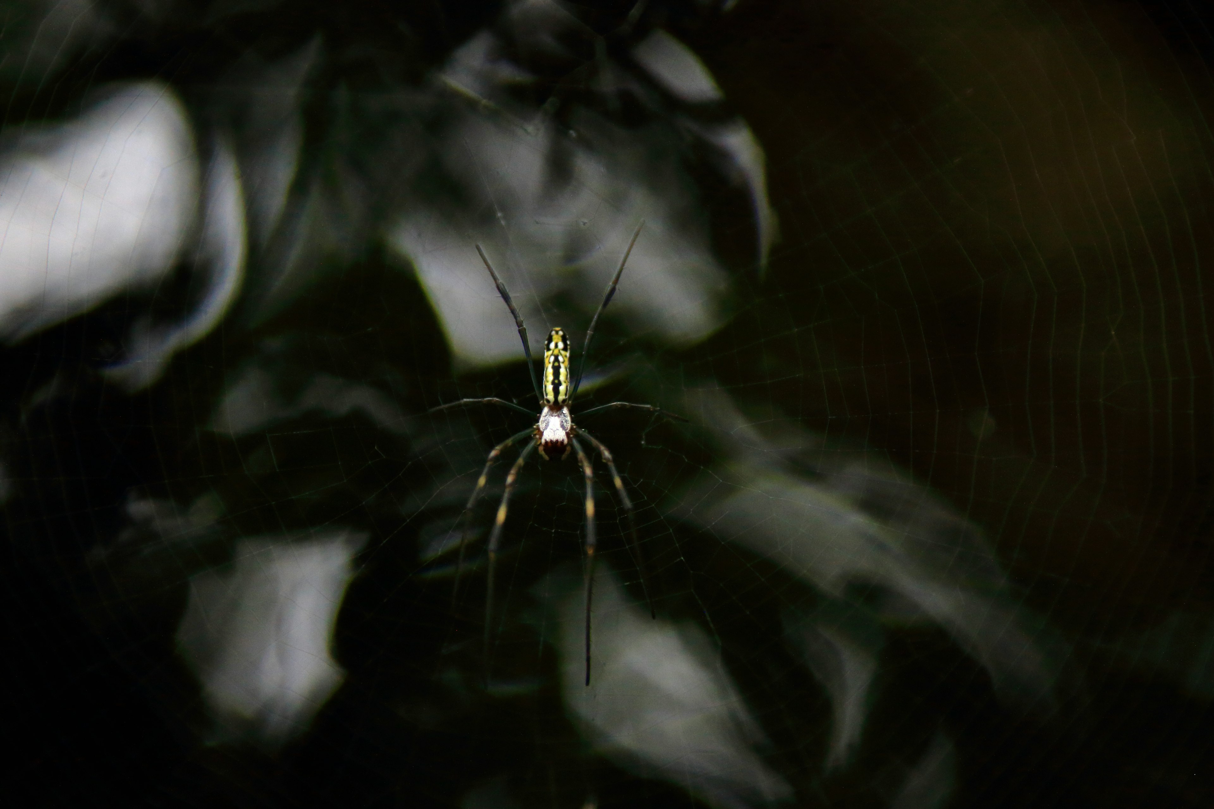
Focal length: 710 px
**How far back from the lens is the spider seen at (555, 441)? Give it in centimetres. Just the number.**
14.1

**Under 20cm from the camera, the spot at (1064, 258)? (yes/no)**
yes

**What's the camera depth reading for the spot at (313, 155)? Give it in centimetres. Just the number.**
14.6

